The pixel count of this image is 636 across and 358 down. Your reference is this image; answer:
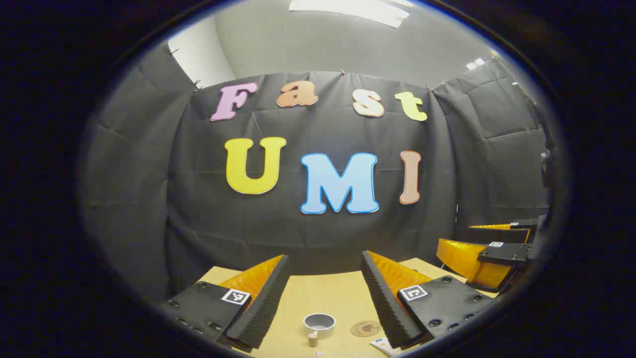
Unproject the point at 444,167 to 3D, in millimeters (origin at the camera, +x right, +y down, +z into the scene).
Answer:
(797, -100, 771)

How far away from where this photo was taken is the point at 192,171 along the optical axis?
2.486 ft

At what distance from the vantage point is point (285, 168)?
771mm

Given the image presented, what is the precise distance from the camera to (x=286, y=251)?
0.752m

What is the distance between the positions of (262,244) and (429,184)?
1028mm

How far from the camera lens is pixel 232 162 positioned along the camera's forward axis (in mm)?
757

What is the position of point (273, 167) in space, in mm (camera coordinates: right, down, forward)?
(-222, -78, 758)

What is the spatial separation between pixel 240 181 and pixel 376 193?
0.706 metres

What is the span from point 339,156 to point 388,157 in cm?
27.4

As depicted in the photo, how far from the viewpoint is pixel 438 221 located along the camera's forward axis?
0.765 meters

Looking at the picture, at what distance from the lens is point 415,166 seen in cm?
77.0

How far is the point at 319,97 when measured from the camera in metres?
0.788

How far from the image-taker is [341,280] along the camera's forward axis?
2.139 ft

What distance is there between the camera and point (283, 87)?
0.789m

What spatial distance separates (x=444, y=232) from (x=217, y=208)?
142.7 cm

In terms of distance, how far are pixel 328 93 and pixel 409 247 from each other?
1137 millimetres

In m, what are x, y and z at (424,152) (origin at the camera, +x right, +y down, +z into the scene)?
(0.630, -0.199, 0.783)

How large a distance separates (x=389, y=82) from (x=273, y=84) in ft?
2.538
